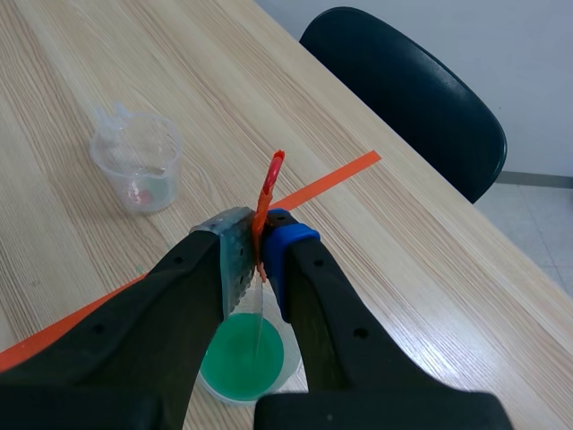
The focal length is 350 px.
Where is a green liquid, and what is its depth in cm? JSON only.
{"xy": [237, 375], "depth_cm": 34.2}
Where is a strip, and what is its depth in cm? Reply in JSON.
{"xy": [27, 348], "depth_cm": 33.0}
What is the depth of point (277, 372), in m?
0.339
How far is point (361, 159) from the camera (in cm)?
53.3
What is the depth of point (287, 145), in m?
0.521
